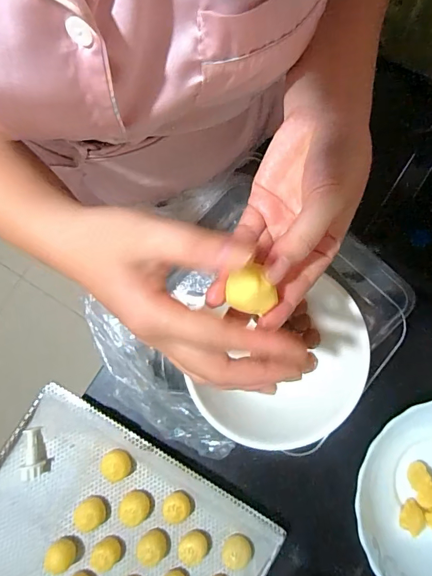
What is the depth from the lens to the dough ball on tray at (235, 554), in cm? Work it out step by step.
Opposite edges: (236, 533), (236, 571)
Physical span parallel to the image plane ≈ 3.9 cm
Span in the image = 571 - 533 = 38 px
Focal length ≈ 400 px
Depth = focal length · physical span / span in the image = 400 · 3.9 / 38 = 41.1 cm
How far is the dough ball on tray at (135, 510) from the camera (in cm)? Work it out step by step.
Opposite edges: (134, 489), (134, 526)
Physical span parallel to the image plane ≈ 3.9 cm
Span in the image = 526 - 489 = 37 px
Depth = focal length · physical span / span in the image = 400 · 3.9 / 37 = 42.2 cm
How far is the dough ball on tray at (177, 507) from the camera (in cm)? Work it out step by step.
Opposite edges: (177, 490), (177, 524)
Physical span parallel to the image plane ≈ 3.5 cm
Span in the image = 524 - 490 = 34 px
Depth = focal length · physical span / span in the image = 400 · 3.5 / 34 = 41.2 cm
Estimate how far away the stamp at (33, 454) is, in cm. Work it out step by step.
Opposite edges: (35, 427), (35, 479)
Physical span parallel to the image plane ≈ 5.6 cm
Span in the image = 479 - 427 = 52 px
Depth = focal length · physical span / span in the image = 400 · 5.6 / 52 = 43.1 cm
